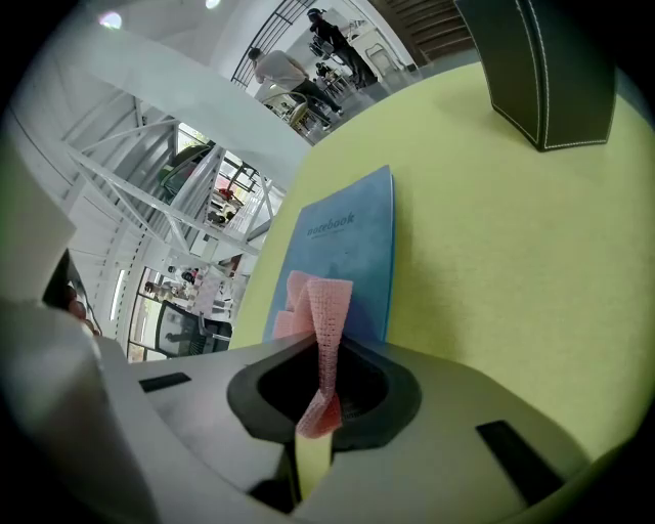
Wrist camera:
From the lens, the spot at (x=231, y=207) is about 4615 mm away.
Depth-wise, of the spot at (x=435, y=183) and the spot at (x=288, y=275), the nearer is the spot at (x=435, y=183).
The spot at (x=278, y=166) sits 764 mm from the camera.
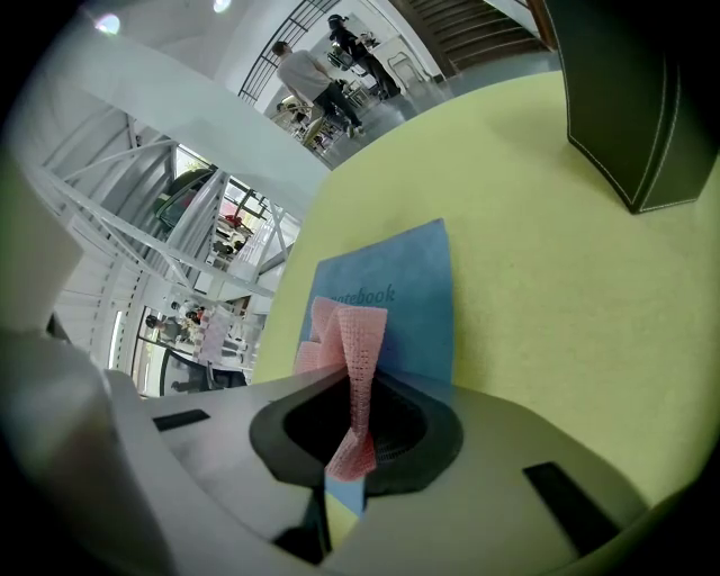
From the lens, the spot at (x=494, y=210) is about 95 mm away.
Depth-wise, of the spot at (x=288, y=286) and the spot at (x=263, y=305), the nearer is the spot at (x=288, y=286).
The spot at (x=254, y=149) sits 552 mm from the camera.
